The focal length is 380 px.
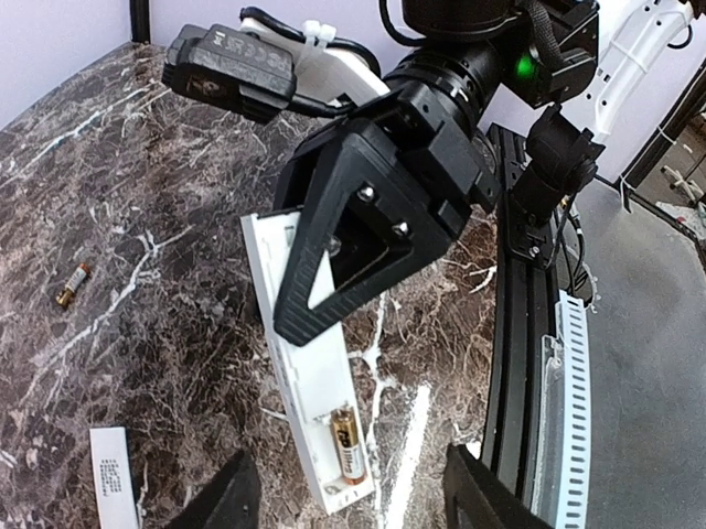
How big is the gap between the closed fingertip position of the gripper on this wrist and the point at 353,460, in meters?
0.082

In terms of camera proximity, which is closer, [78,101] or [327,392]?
[327,392]

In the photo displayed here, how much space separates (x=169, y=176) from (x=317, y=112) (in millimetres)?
294

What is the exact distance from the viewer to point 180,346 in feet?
0.908

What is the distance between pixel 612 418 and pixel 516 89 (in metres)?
0.341

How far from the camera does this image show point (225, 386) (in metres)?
0.268

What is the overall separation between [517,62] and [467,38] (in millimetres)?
52

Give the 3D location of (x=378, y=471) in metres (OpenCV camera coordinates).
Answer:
(0.026, 0.152, 0.253)

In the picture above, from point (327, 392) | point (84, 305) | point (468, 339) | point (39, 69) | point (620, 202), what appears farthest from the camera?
point (620, 202)

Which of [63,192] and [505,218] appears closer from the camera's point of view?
[63,192]

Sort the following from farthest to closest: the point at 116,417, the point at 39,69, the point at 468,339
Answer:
the point at 39,69
the point at 468,339
the point at 116,417

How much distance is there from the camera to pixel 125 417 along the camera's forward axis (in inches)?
9.20

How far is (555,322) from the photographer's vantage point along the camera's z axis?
36.9 centimetres

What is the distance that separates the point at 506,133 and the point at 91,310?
65.2 cm

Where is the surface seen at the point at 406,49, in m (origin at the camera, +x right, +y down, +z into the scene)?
(0.103, -0.357, 0.548)

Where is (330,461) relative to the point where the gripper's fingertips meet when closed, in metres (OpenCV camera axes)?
(-0.009, 0.039, 0.072)

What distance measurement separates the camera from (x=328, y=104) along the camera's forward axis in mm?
157

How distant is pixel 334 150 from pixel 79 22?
0.682 meters

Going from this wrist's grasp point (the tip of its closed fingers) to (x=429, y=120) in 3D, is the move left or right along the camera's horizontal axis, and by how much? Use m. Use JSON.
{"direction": "right", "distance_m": 0.030}

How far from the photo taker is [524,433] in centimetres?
29.2

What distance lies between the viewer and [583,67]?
6.89 inches

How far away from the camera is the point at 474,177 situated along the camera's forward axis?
146mm

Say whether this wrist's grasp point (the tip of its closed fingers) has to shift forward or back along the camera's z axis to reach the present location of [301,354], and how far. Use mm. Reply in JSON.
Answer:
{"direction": "forward", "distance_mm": 61}

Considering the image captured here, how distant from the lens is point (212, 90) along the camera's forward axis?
13.7 centimetres

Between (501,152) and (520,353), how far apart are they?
1.160ft

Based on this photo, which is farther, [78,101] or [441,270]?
[78,101]

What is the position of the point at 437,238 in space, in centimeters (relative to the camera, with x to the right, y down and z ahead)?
(4.0, -1.2, 15.7)
